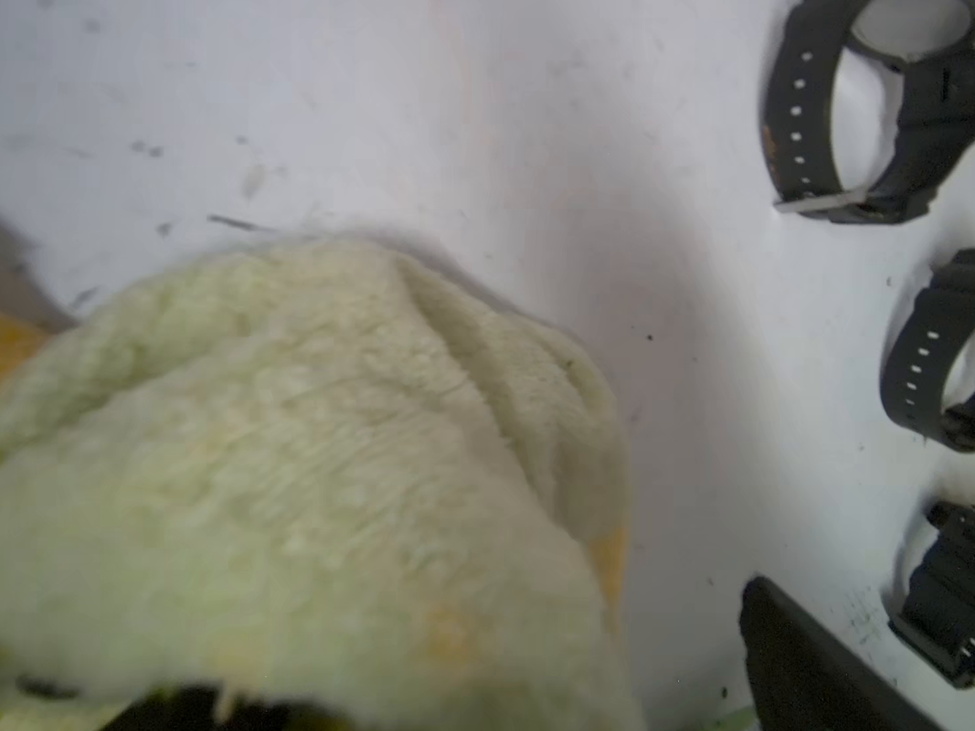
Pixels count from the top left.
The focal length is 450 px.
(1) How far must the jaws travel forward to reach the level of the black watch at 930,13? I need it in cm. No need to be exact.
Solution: 10 cm
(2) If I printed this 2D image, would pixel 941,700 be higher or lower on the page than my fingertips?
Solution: lower
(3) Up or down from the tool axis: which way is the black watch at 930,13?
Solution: up
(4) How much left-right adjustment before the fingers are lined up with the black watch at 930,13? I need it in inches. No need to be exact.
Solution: right: 5 in
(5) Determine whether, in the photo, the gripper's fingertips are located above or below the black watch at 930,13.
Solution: below
